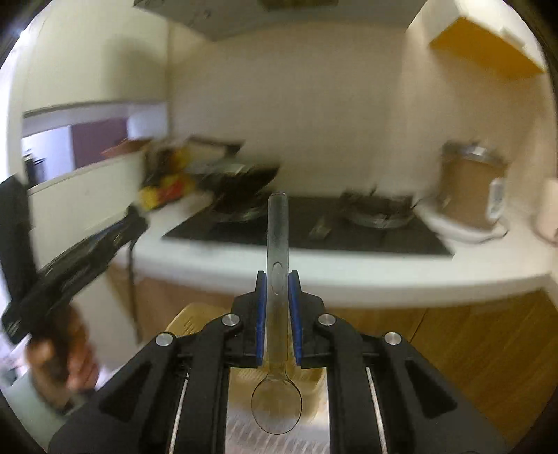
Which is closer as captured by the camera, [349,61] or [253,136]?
[349,61]

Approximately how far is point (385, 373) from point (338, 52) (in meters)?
0.94

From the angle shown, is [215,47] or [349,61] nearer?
[349,61]

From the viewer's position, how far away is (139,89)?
2.166ft

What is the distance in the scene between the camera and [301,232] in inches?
20.55

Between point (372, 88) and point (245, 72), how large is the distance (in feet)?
1.72

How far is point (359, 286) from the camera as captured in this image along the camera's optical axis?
33.4 centimetres

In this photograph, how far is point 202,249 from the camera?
48.0 centimetres

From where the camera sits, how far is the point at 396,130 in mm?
687

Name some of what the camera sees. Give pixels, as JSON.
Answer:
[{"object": "clear plastic spoon", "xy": [277, 401]}]

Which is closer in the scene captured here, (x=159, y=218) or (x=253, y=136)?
(x=159, y=218)

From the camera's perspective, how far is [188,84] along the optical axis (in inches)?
31.46

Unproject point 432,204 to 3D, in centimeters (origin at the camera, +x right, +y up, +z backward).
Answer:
(58.4, 8.8, -65.8)

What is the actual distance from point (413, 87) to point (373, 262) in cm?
73.8

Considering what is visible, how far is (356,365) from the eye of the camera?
0.06 metres

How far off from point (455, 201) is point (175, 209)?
0.99m

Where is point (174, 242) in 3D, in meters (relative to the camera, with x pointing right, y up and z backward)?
(-0.274, -0.040, -0.522)

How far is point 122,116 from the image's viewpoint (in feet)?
2.71
